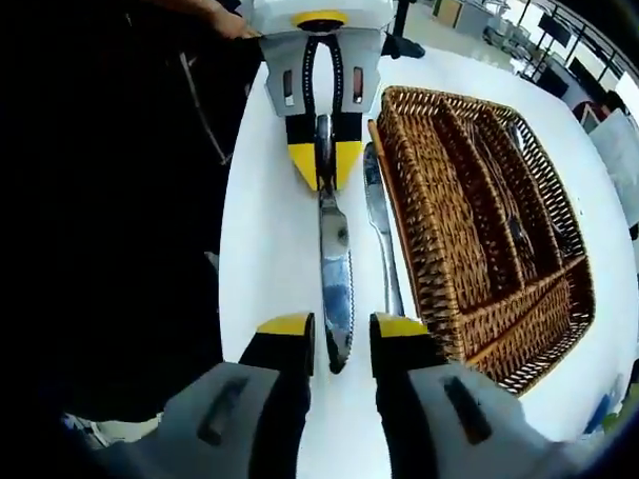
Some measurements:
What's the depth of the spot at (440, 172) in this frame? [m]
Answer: 0.22 m
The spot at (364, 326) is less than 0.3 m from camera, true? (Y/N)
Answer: Y
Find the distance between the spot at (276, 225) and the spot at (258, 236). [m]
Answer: 0.02 m
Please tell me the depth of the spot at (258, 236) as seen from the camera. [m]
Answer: 0.21 m
